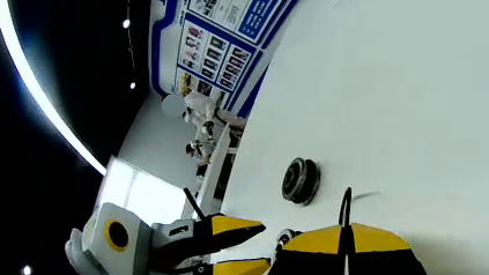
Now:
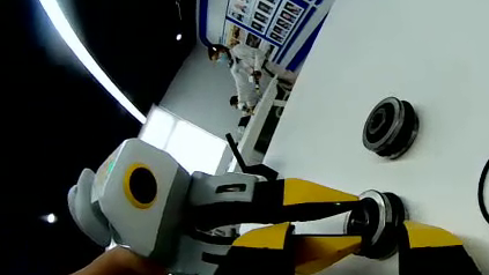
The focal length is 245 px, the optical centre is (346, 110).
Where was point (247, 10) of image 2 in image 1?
[197, 58]
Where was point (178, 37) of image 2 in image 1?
[132, 86]
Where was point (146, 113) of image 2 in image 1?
[106, 165]
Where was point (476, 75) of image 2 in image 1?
[356, 137]
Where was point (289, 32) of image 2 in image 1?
[238, 78]
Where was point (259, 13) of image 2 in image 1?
[208, 60]
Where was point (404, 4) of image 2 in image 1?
[320, 64]
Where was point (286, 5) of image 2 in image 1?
[233, 50]
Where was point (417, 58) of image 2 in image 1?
[323, 120]
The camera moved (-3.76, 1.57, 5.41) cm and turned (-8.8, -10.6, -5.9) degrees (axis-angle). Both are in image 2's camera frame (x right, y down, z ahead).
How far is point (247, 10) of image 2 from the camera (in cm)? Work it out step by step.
In image 1: (197, 58)
Lens distortion: too large to triangulate
Depth by eye ≈ 307.4 cm
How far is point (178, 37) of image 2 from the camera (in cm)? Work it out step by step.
In image 1: (132, 86)
Lens distortion: too large to triangulate
Depth by eye ≈ 318.9 cm
